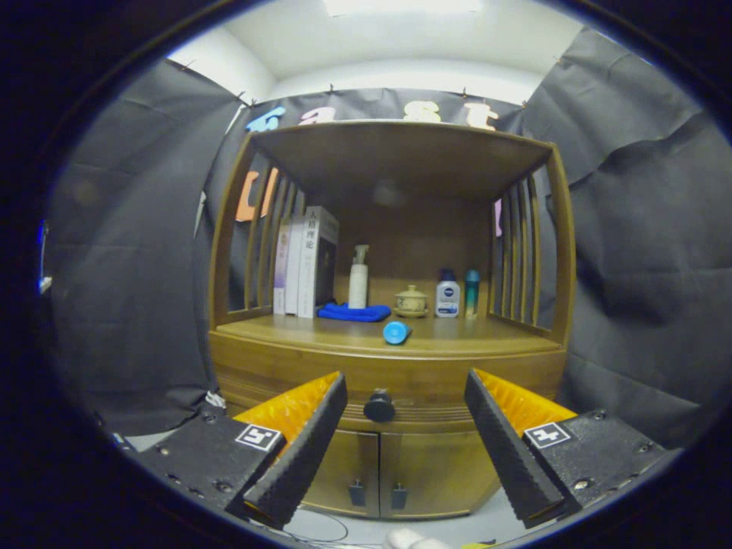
> Estimate the camera's range to the blue cloth at (354, 313).
(A) 335 mm (B) 510 mm
(B)
> the lidded pot at (411, 300) further than 1000 mm from cam
(A) No (B) Yes
(A)
> For this image, determine the depth of the white pump bottle at (358, 278).
(A) 2542 mm (B) 600 mm (C) 1235 mm
(B)
> From where the camera is, is the closed drawer at (401, 390) the more distant one compared to the surface at (450, 166)?
(A) No (B) Yes
(A)
